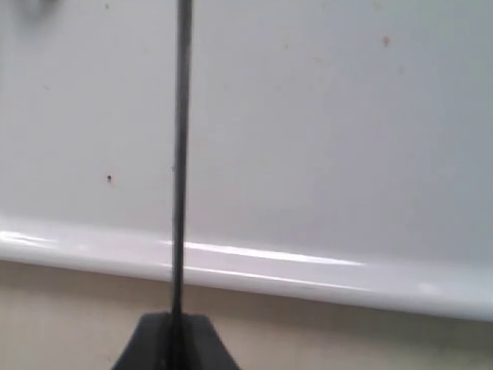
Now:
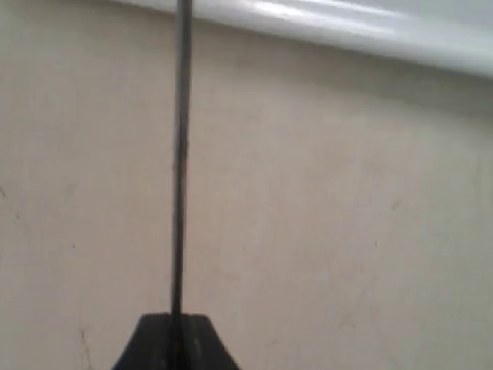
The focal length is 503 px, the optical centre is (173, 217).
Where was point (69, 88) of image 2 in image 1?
[43, 350]
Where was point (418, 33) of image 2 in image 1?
[350, 280]
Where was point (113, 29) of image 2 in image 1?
[78, 293]
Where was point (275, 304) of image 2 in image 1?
out of view
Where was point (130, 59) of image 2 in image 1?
[96, 319]
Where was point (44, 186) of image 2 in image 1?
out of view
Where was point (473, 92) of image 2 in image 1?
[414, 327]
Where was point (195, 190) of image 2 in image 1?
out of view
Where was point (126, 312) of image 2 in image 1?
out of view
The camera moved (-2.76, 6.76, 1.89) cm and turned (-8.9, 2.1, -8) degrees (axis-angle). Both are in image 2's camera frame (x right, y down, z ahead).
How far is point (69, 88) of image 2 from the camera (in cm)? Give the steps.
Same point in image 1: (43, 350)
Lens distortion: small
Without the rotation = (43, 350) rotated by (8.9, -2.1, 8) degrees = (15, 250)
Shift in y = 250 - 88 = 162 px
Pixels from centre = 250 - 217 = 33 px
Depth = (focal length · move down - pixels from centre · move ahead) / shift = (503 · 6.76 - 33 · 1.89) / 162 = (3400.28 - 62.37) / 162 = 3337.91 / 162 = 20.6 cm
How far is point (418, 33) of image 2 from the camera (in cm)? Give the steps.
Same point in image 1: (350, 280)
Lens distortion: small
Without the rotation = (350, 280) rotated by (8.9, -2.1, 8) degrees = (323, 224)
Shift in y = 224 - 33 = 191 px
Pixels from centre = 224 - 217 = 7 px
Depth = (focal length · move down - pixels from centre · move ahead) / shift = (503 · 6.76 - 7 · 1.89) / 191 = (3400.28 - 13.23) / 191 = 3387.05 / 191 = 17.7 cm
